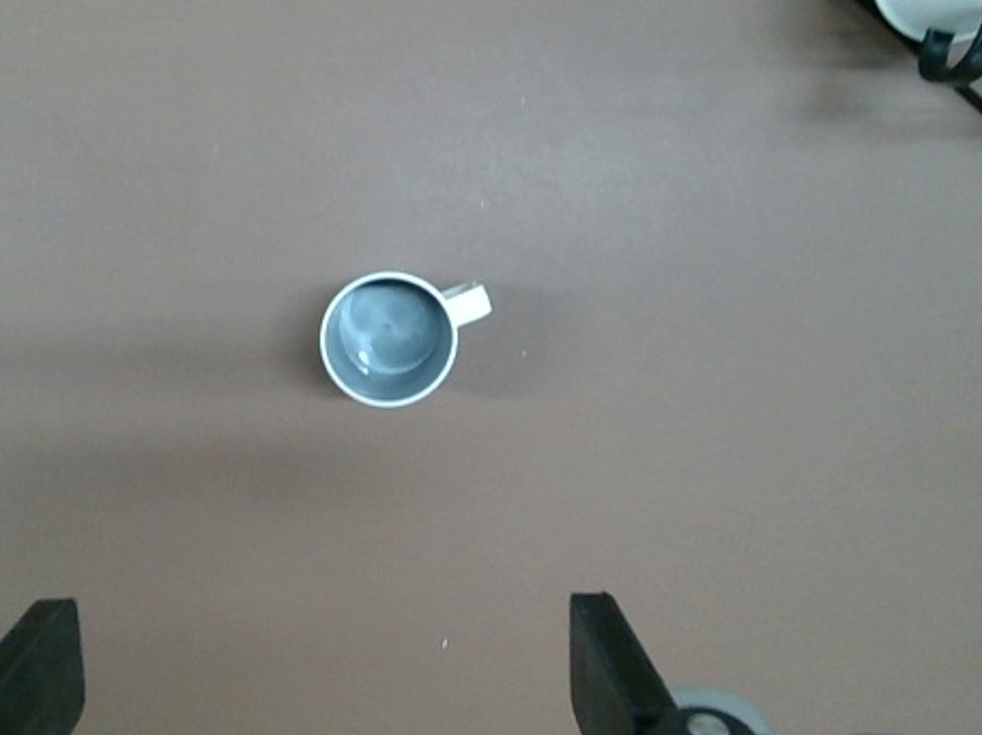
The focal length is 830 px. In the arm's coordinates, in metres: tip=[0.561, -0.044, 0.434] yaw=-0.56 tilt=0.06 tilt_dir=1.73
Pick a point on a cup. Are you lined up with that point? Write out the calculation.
Cup: pixel (390, 325)
Where the gripper would land: (386, 350)
Gap right in the image ~ 0.002 m
Gap up in the image ~ 0.018 m
Image right, in the arm's axes = (cos(yaw), sin(yaw)) = (cos(-0.56), sin(-0.56)) = (0.847, -0.531)
Image up, in the arm's axes = (-sin(yaw), cos(yaw)) = (0.531, 0.847)
Move = gap right * image right + gap up * image up = 0.002 * (0.847, -0.531) + 0.018 * (0.531, 0.847) = (0.011, 0.014) m
Target = tip + move = (0.561, -0.044) + (0.011, 0.014) = (0.572, -0.030) m
Length of the move = sqrt(0.011**2 + 0.014**2) = 0.018 m
Lined up (within 0.02 m)? 0.018 < 0.02, so yes
